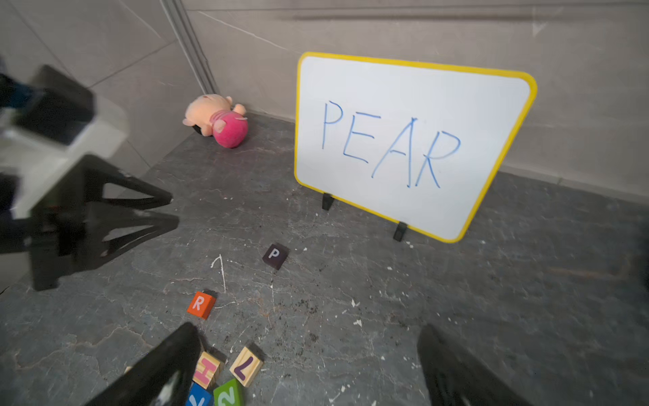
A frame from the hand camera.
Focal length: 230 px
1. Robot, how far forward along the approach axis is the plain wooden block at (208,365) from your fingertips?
111 mm
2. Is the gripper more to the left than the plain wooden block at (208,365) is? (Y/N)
N
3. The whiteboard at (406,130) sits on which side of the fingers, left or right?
right
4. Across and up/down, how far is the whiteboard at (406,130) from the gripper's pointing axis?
right 127 mm, then up 32 mm
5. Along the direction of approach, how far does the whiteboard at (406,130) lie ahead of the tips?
260 mm
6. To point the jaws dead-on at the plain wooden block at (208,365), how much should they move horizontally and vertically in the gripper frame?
left 137 mm, then down 219 mm
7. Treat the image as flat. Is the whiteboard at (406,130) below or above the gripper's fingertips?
above
